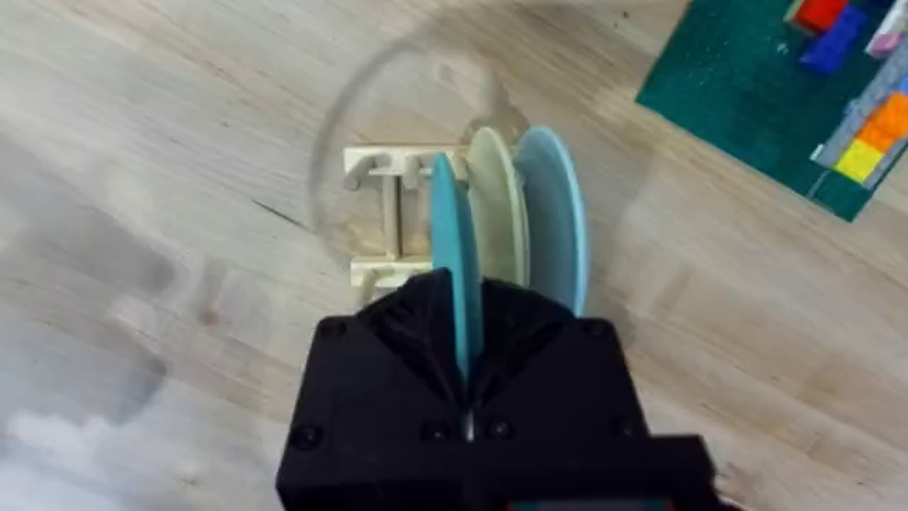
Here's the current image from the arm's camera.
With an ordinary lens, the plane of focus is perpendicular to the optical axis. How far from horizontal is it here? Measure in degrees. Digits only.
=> 18
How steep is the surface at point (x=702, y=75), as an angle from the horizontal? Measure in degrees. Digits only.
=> 4
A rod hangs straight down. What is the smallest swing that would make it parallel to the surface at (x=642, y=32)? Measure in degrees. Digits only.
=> 90
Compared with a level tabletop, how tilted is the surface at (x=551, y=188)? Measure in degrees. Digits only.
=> 77
